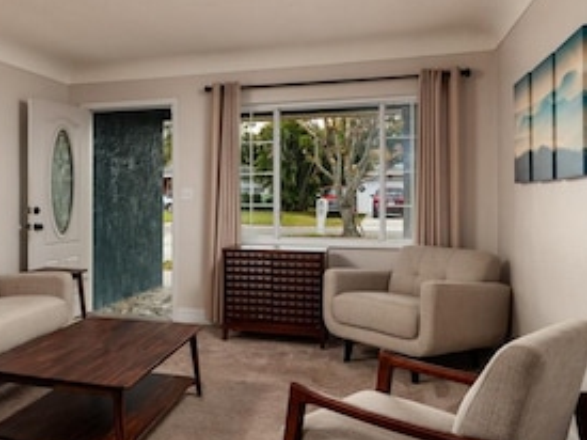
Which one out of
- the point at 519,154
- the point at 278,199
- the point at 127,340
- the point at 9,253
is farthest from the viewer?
the point at 278,199

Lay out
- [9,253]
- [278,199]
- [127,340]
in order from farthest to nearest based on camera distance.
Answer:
[278,199] > [9,253] > [127,340]

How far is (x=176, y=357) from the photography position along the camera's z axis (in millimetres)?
4314

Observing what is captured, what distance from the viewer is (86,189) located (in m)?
5.53

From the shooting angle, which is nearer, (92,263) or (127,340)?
(127,340)

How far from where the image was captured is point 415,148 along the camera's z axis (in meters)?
5.30

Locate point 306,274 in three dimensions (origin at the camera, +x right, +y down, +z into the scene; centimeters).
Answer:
(6, 42, 501)

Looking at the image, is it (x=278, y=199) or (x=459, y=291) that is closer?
(x=459, y=291)

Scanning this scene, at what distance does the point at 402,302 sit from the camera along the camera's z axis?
4.27m

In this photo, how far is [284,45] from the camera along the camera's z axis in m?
5.23

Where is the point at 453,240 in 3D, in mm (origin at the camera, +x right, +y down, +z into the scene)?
(1139, 147, 5116)

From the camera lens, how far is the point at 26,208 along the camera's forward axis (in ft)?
15.9

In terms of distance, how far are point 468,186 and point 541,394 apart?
3.60m

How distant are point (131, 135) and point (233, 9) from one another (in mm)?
2801

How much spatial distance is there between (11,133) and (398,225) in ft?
10.8

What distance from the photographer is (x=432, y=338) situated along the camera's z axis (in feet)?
13.2

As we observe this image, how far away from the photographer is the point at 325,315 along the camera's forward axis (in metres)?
4.67

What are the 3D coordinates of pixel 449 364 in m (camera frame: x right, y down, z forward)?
(1.02, 1.00, 4.72)

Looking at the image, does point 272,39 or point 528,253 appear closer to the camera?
point 528,253

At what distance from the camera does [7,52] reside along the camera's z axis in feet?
14.9

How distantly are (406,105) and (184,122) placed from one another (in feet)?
6.05

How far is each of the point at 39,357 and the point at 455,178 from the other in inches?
137

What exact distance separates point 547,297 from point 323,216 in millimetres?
2366
